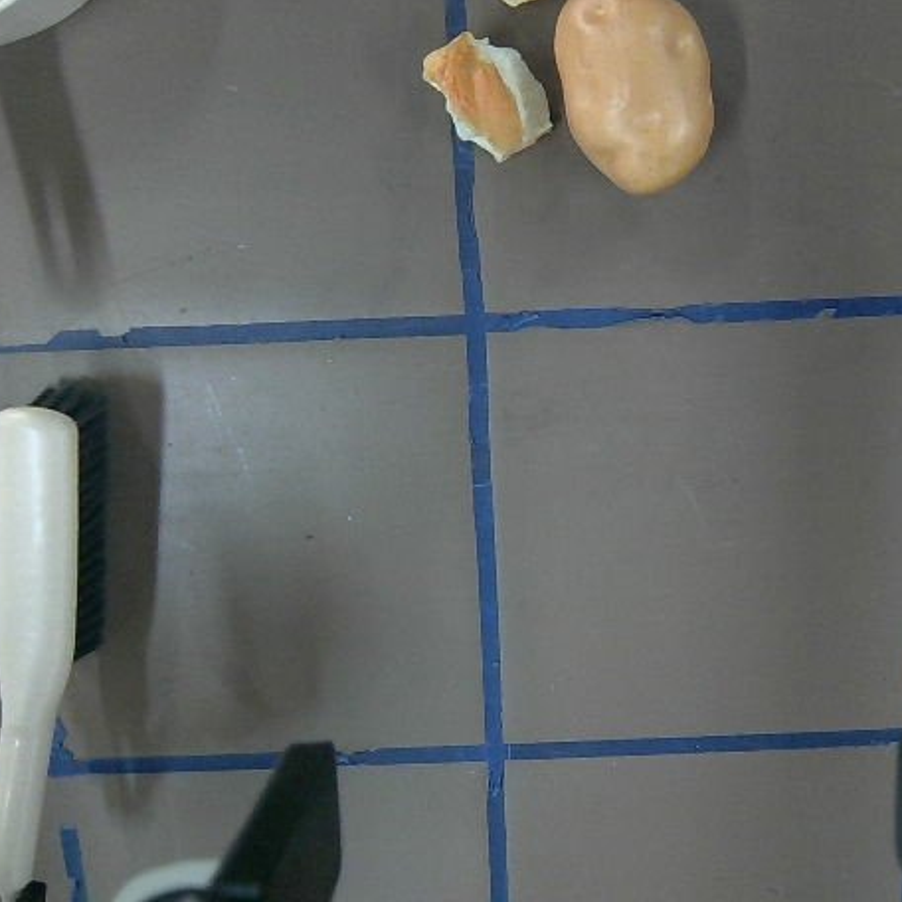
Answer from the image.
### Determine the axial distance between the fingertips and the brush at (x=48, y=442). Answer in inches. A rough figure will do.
Still 11 inches.

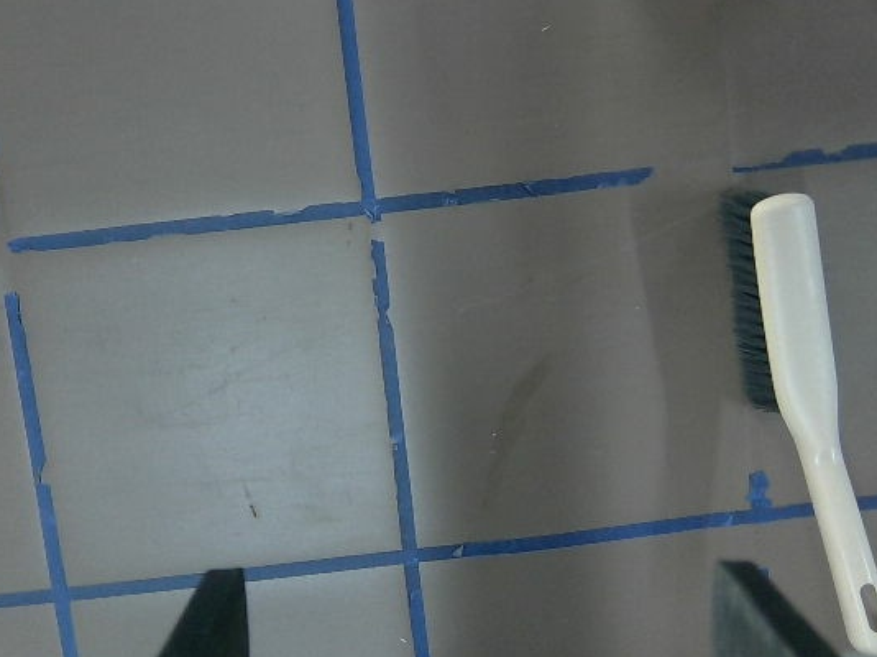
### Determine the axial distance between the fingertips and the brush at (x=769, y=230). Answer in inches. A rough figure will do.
Still 12 inches.

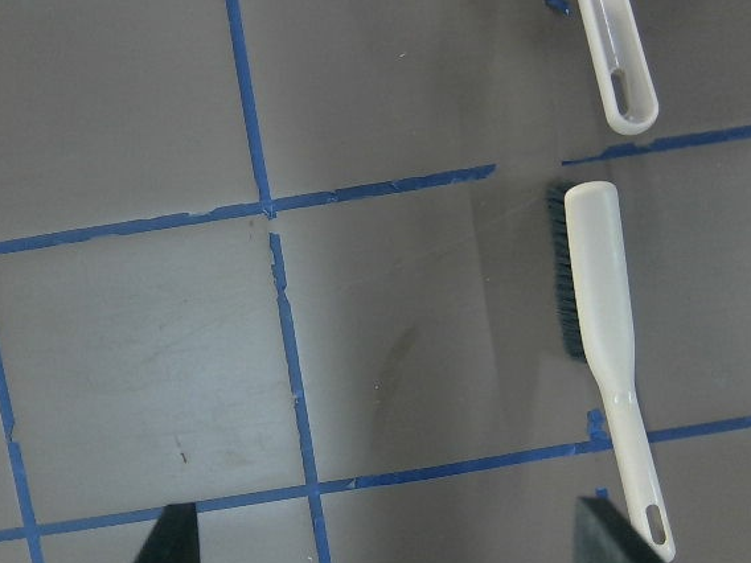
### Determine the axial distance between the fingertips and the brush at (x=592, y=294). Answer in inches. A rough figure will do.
Still 11 inches.

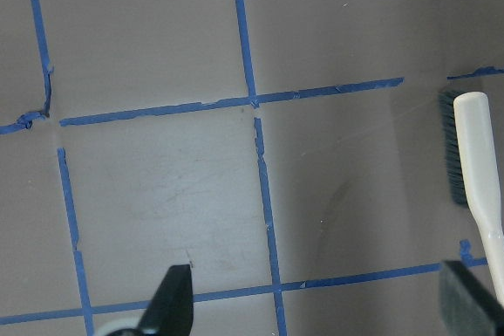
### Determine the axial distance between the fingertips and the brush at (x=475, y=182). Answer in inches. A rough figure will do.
Still 11 inches.

